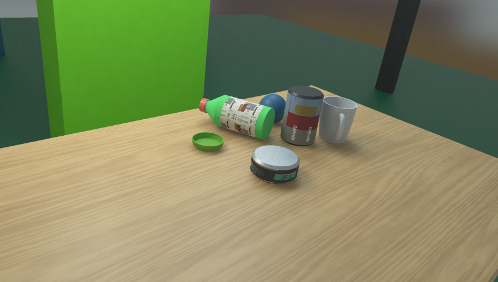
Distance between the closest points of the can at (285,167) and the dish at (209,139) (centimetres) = 7.3
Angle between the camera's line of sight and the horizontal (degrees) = 26
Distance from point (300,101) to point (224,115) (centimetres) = 15.9
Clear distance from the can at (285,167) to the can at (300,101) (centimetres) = 8.4
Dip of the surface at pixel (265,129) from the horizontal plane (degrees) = 90
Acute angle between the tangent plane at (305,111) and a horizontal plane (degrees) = 90
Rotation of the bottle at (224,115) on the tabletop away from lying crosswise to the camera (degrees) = 25
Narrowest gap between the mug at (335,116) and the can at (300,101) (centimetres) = 1.5
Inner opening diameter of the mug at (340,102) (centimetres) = 7.0
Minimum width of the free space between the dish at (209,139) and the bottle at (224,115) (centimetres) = 4.2
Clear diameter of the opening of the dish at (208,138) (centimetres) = 5.8
